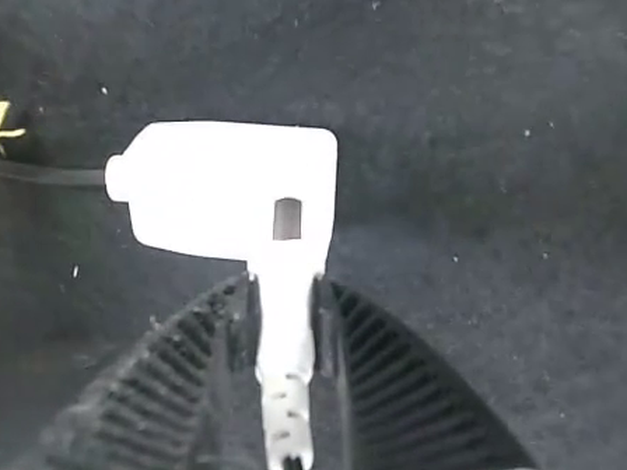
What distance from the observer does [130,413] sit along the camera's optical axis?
0.092 m

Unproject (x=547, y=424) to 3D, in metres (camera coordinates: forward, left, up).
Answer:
(0.206, -0.075, -0.060)

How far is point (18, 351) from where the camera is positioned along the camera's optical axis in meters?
0.203

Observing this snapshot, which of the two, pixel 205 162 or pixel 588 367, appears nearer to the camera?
pixel 205 162

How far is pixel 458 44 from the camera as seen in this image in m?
0.140

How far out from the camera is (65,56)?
0.144 metres

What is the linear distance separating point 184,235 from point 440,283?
0.072 meters

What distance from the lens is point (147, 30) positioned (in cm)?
14.0

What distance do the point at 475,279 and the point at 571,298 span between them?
0.091 feet

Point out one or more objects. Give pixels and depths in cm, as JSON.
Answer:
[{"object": "white outlet socket", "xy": [231, 189], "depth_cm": 14.4}]

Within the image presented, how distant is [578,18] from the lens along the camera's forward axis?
13.6 cm

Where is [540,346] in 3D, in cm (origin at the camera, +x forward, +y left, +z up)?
(18.8, -6.7, -3.3)

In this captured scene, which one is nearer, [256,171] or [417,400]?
[417,400]

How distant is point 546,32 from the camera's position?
0.138 metres

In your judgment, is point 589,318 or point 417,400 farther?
point 589,318

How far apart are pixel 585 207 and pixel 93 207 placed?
0.422 ft

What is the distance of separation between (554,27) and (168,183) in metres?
0.092

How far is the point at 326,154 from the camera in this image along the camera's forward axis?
5.79 inches
